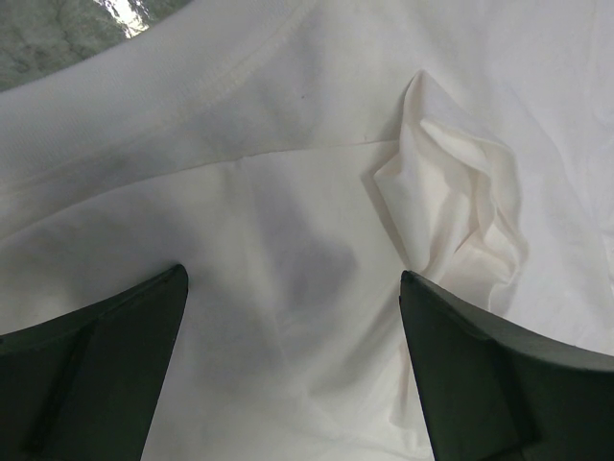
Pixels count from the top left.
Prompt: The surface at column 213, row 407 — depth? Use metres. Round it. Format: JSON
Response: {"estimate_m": 0.18}

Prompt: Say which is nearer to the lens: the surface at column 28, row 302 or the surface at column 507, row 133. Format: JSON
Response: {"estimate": "surface at column 28, row 302"}

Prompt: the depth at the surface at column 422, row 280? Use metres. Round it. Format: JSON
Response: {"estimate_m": 0.13}

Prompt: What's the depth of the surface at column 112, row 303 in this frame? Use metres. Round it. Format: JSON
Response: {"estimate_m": 0.10}

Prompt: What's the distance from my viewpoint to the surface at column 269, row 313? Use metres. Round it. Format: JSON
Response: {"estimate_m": 0.18}

